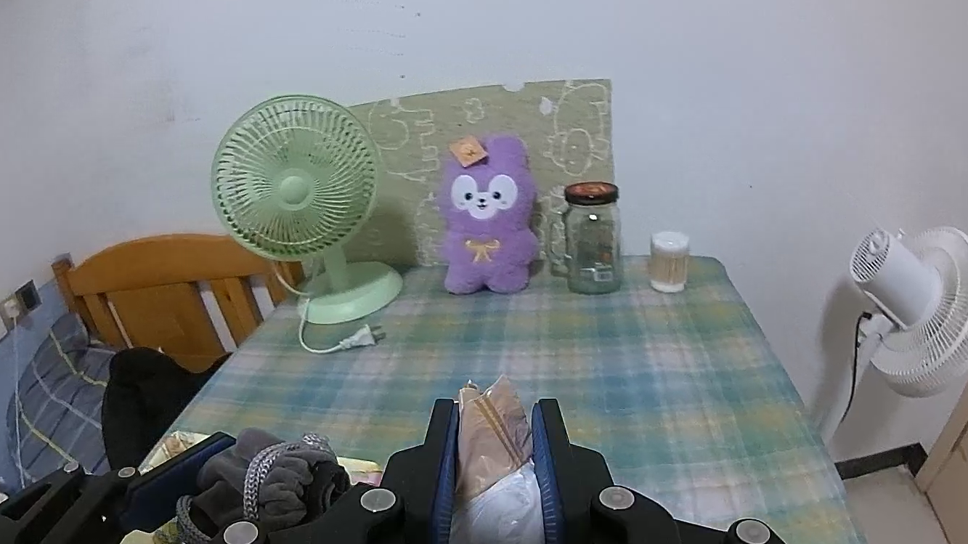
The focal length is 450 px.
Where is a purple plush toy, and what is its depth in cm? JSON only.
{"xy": [487, 199], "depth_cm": 59.3}
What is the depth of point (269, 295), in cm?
80.6
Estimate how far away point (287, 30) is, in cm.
56.3
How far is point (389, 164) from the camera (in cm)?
66.7
